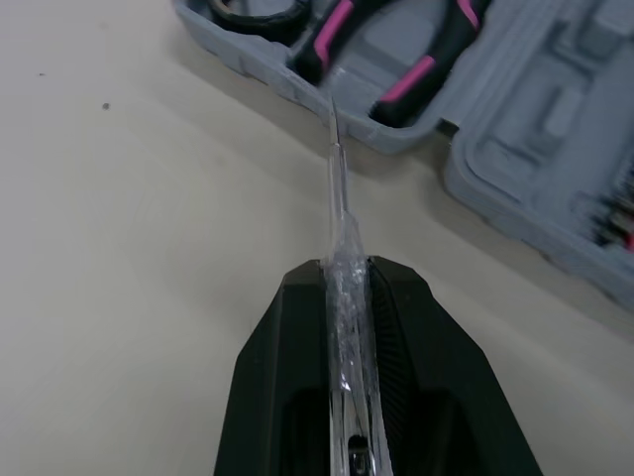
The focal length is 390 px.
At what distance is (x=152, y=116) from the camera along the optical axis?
15.7 cm

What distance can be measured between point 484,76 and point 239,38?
0.095 metres

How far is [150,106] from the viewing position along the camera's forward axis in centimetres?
15.8

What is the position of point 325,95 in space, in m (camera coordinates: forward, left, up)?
(0.143, -0.003, 0.053)

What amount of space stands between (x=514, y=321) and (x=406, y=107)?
86 millimetres

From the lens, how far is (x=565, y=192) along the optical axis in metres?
0.142

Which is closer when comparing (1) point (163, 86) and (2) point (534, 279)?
(2) point (534, 279)

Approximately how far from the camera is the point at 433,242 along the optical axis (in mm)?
143

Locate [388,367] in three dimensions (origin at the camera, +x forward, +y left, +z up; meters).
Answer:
(0.072, -0.013, -0.024)

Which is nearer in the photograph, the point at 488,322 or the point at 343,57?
the point at 488,322

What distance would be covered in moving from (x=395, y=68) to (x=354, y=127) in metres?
0.036

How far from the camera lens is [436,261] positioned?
5.54 inches

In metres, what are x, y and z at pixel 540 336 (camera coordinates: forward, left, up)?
(0.134, -0.077, -0.034)

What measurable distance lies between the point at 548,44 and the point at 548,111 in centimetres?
3.2

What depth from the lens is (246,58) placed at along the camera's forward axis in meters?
0.150

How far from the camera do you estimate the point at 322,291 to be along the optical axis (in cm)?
8.1

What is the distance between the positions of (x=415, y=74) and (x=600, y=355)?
0.391ft

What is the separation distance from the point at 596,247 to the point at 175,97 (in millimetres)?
166

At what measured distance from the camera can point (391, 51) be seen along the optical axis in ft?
0.521

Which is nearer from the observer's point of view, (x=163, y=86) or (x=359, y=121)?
(x=359, y=121)

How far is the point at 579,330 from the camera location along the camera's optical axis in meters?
0.134
